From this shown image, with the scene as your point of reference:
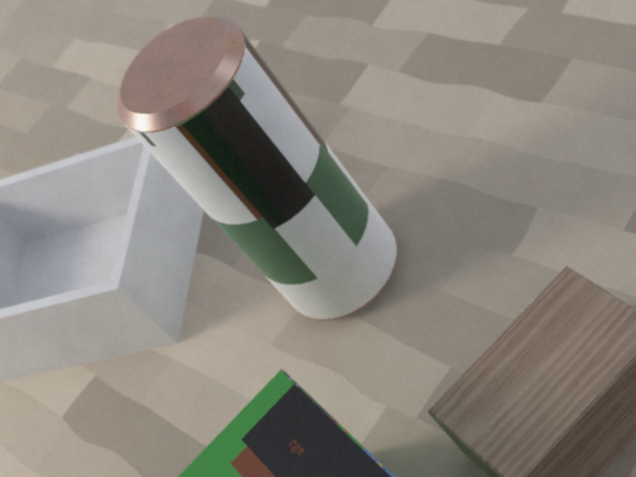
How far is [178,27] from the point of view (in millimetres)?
408

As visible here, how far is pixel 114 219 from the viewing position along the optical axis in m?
0.584

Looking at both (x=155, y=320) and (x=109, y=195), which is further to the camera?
(x=109, y=195)

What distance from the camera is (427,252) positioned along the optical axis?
470 millimetres

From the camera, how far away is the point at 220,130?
0.387 metres

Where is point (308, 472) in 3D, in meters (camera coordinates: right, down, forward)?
(-0.003, 0.073, 0.350)

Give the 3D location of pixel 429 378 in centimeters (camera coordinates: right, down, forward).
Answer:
(4.3, 5.4, 43.3)

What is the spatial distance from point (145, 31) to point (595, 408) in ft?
1.380

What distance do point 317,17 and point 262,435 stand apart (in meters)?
0.302

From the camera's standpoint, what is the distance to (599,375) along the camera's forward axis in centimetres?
35.8

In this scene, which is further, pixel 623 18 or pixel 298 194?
pixel 623 18

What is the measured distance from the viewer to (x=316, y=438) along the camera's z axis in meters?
0.356

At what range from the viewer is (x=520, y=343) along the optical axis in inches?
14.95

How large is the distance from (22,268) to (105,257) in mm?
58

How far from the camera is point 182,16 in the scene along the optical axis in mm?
673

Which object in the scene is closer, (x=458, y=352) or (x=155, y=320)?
(x=458, y=352)

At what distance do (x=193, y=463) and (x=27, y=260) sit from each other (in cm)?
25.9
